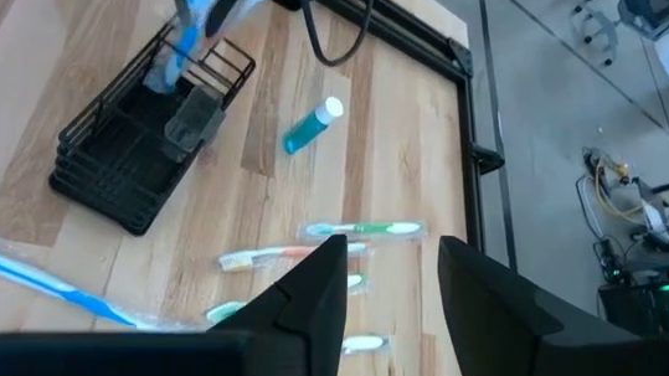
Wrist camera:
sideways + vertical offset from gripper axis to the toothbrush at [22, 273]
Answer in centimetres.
left by 25.3 cm / down by 10.9 cm
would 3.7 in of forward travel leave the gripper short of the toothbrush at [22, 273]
yes
